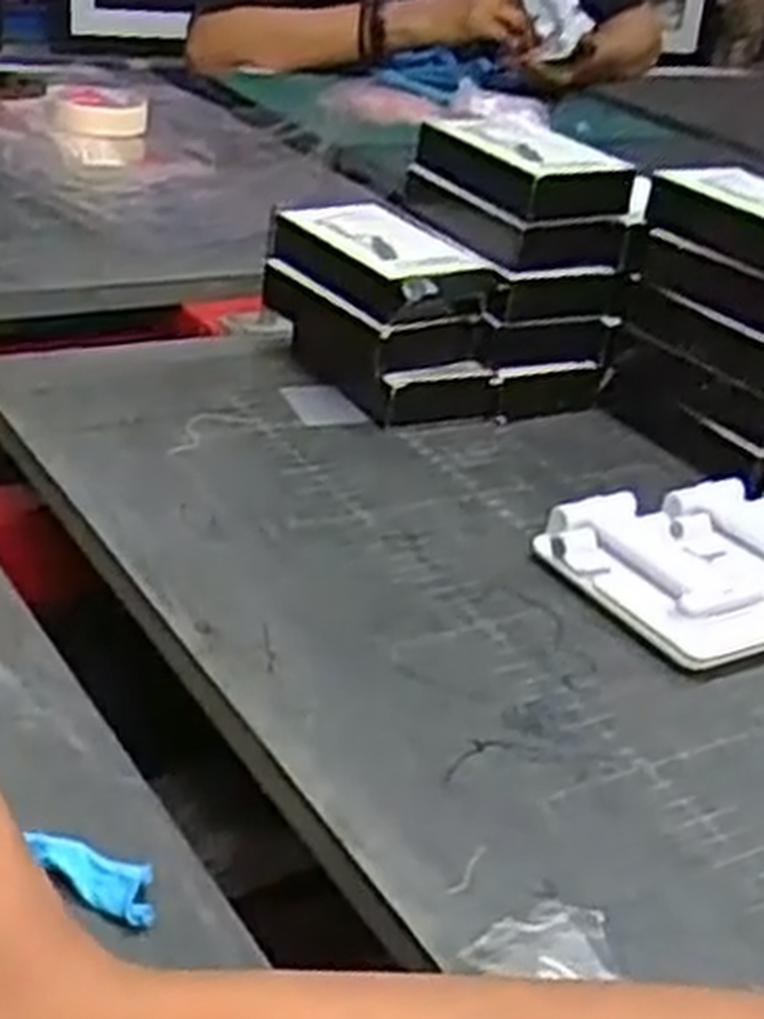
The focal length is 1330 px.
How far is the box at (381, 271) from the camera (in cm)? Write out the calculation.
Edge pixels: (277, 210), (481, 311)
True size ≈ 13.0 cm
Apparent size = √((481 − 277)² + (311 − 210)²) = 228 px
Depth = focal length × true size / apparent size = 1330 × 13.0 / 228 = 75.8 cm
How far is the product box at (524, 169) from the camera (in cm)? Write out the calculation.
Edge pixels: (416, 144), (629, 198)
True size ≈ 12.6 cm
Apparent size = √((629 − 416)² + (198 − 144)²) = 220 px
Depth = focal length × true size / apparent size = 1330 × 12.6 / 220 = 76.2 cm
